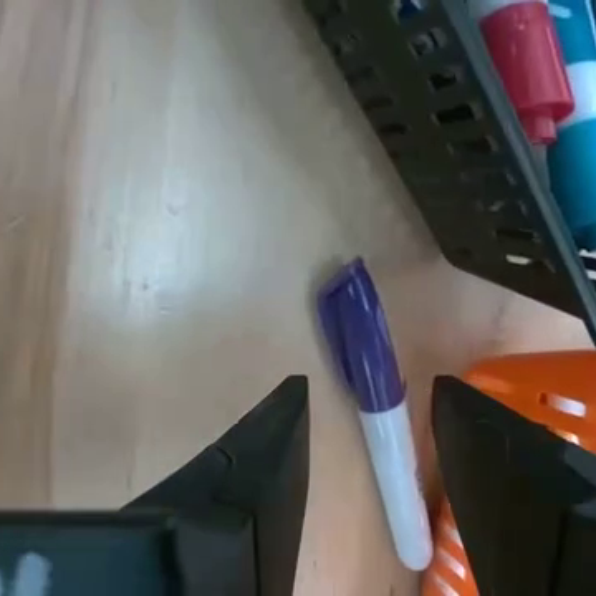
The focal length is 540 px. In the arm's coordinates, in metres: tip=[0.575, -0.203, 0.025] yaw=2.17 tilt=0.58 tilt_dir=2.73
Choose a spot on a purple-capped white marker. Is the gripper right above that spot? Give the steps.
Purple-capped white marker: at (378, 411)
Where the gripper would land: (307, 367)
Gap right in the picture ≈ 0.014 m
Gap up in the picture ≈ -0.011 m
Picture right, in the arm's axes = (cos(yaw), sin(yaw)) = (cos(2.17), sin(2.17)) = (-0.564, 0.826)
Picture up, in the arm's axes = (-sin(yaw), cos(yaw)) = (-0.826, -0.564)
Move = gap right × picture right + gap up × picture up = 0.014 × (-0.564, 0.826) + (-0.011) × (-0.826, -0.564) = (0.001, 0.018) m
New position = tip + move = (0.575, -0.203) + (0.001, 0.018) = (0.576, -0.185) m
Distance to move = √(0.001² + 0.018²) = 0.018 m
Lined up (within 0.02 m)? 0.018 < 0.02, so yes
